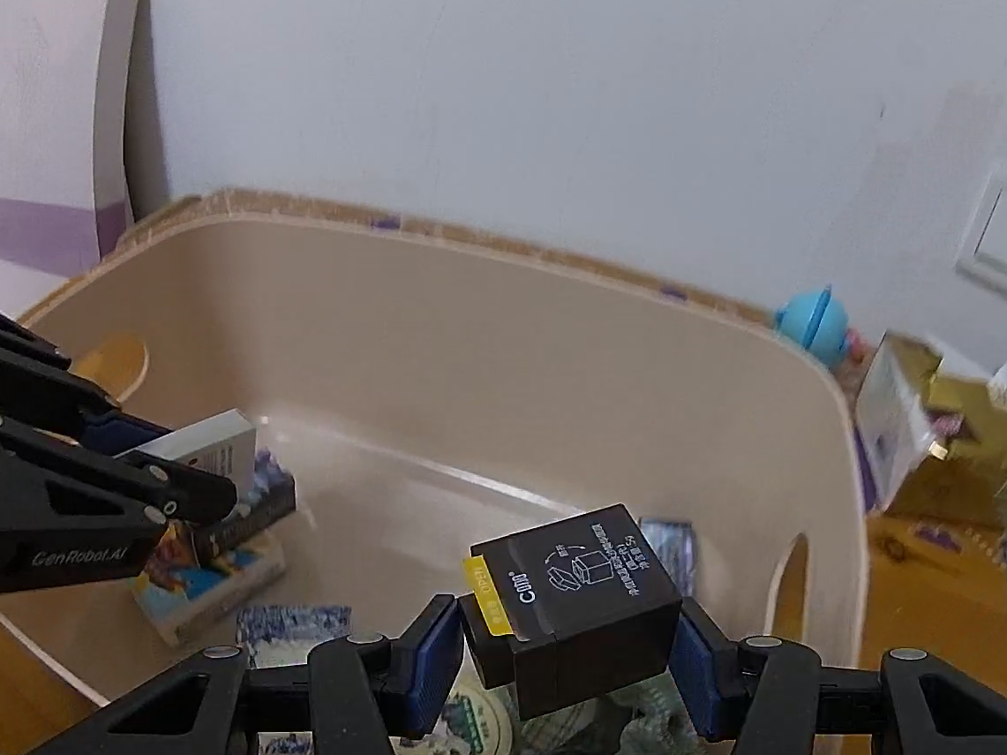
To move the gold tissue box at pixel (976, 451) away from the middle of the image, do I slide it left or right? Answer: right
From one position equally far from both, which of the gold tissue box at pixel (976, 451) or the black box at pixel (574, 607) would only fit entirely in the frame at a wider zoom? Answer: the gold tissue box
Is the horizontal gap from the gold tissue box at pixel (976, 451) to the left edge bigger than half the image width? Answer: yes
